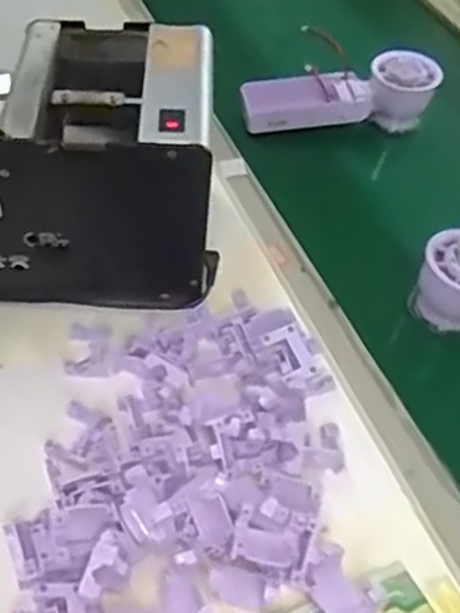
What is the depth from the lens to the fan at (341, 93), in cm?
69.5
